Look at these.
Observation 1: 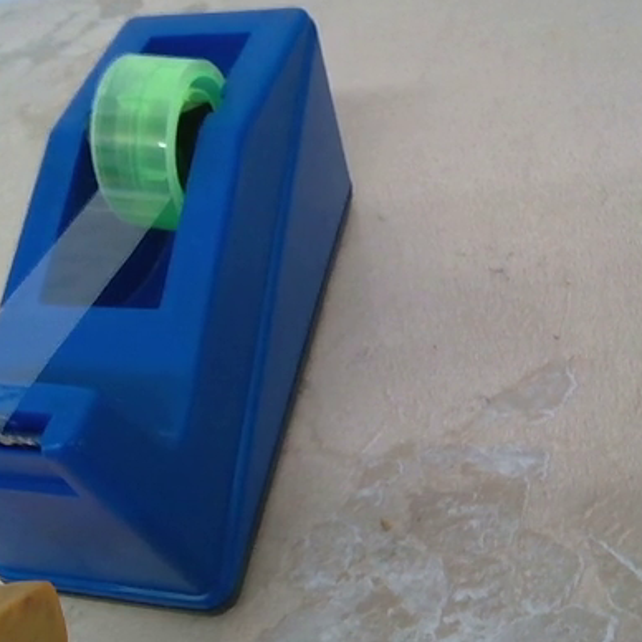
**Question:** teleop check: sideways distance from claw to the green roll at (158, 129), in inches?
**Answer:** Left 2.0 inches

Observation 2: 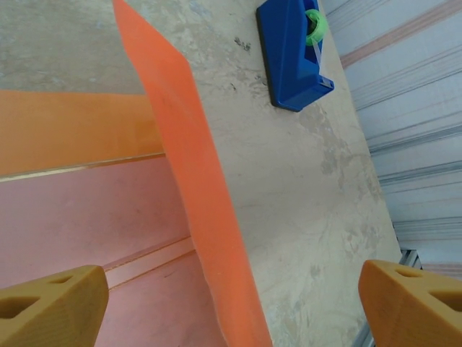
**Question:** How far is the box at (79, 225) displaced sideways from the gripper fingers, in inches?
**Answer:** Left 2.8 inches

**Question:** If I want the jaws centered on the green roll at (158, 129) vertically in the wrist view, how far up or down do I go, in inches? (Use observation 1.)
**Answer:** Up 2.3 inches

